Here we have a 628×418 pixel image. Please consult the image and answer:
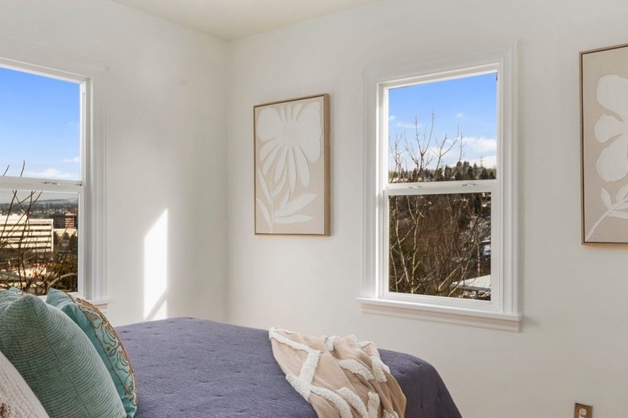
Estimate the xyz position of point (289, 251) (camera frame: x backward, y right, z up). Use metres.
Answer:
(-4.25, -0.17, -0.29)

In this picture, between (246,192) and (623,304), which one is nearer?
(623,304)

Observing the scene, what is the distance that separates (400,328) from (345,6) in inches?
80.0

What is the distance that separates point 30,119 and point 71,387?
97.8 inches

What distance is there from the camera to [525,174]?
10.9ft

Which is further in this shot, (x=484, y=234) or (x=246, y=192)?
(x=246, y=192)

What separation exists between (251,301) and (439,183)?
5.39ft

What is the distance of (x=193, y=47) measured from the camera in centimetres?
434

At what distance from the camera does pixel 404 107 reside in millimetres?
3818

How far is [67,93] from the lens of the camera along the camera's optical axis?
11.8 ft

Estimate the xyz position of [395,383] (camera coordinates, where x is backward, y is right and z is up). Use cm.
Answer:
(-209, 27, -58)

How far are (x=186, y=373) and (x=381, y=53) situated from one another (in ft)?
8.12

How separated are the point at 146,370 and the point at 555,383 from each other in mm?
2127

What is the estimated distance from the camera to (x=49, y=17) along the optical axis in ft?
11.2

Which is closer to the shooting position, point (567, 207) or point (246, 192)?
point (567, 207)

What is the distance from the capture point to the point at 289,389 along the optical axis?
1.95m

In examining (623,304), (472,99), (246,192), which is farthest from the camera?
(246,192)

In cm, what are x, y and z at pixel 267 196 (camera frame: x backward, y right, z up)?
(-434, -33, 9)

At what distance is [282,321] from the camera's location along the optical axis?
14.0 feet

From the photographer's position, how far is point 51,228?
138 inches

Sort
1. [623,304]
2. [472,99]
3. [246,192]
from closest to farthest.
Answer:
[623,304] < [472,99] < [246,192]

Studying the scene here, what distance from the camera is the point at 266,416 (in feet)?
5.57

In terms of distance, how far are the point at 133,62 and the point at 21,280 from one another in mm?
1504
